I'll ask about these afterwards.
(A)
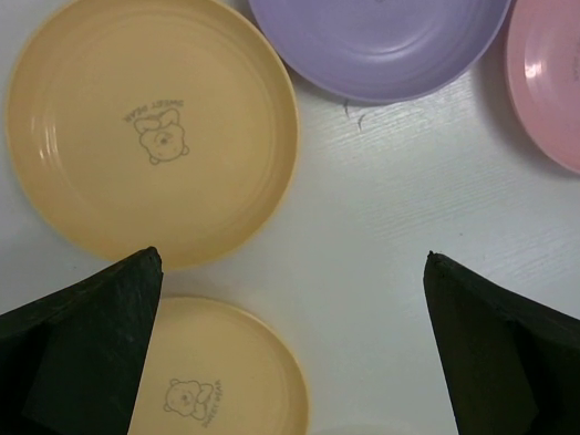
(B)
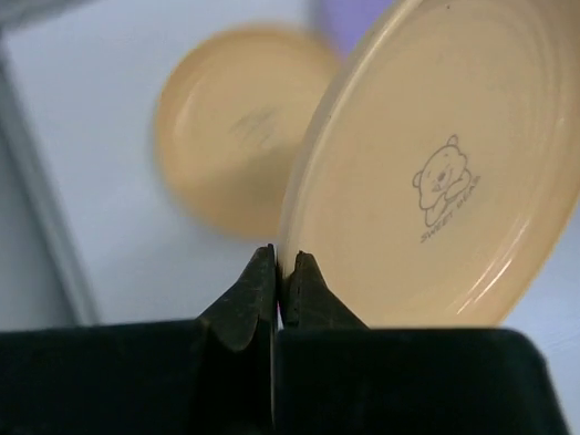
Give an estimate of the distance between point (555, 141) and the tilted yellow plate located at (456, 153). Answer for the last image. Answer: That's roughly 7.0 centimetres.
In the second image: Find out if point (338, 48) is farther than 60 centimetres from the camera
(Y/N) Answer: N.
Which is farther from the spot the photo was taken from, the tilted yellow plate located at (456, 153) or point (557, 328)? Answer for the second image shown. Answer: Point (557, 328).
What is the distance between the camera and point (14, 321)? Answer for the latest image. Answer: Point (14, 321) sits about 43.7 centimetres away.
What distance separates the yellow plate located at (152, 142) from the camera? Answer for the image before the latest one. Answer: 32.5 centimetres, roughly.
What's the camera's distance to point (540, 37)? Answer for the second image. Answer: Close to 17.2 centimetres.
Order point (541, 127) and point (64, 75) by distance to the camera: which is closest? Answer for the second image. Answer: That's point (541, 127).
